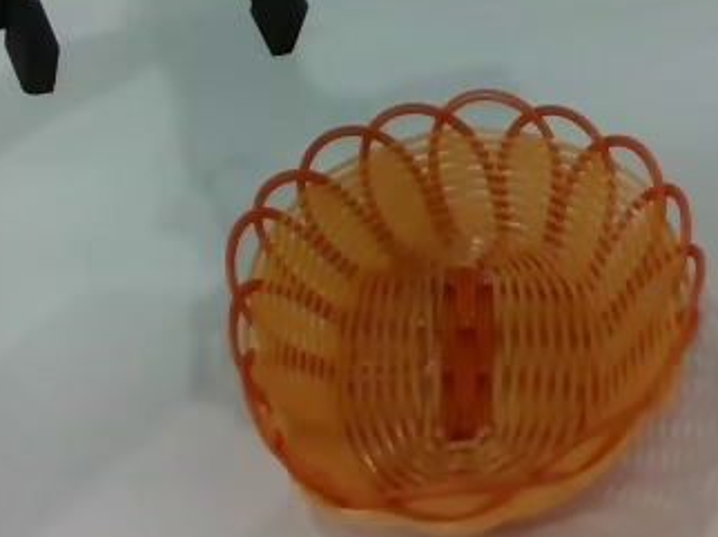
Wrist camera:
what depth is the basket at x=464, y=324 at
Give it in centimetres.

Roughly 44.5 cm.

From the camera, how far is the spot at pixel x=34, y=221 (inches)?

21.7 in or so.

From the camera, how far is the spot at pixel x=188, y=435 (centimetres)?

44.0 cm from the camera.

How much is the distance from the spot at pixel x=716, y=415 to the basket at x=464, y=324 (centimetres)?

My estimate is 8.4 cm.

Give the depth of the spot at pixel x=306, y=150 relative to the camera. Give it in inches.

22.1 in, roughly.

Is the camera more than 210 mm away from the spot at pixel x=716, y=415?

yep

